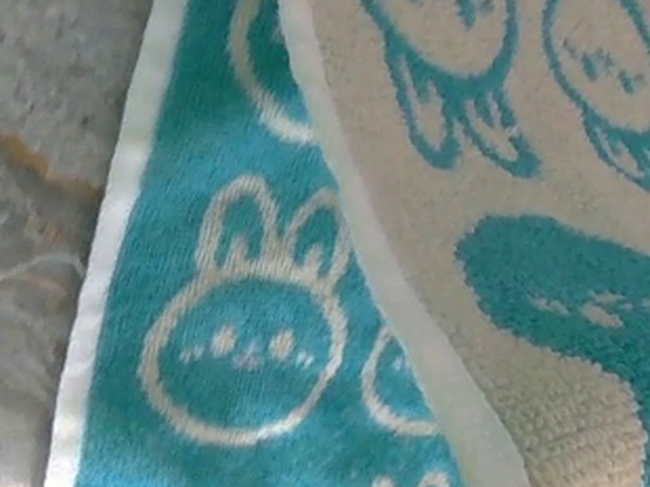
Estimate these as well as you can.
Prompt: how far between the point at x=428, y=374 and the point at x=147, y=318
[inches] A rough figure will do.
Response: 4 inches

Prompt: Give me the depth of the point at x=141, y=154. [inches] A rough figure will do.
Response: 7 inches

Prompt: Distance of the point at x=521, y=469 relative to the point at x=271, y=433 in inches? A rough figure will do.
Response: 6 inches

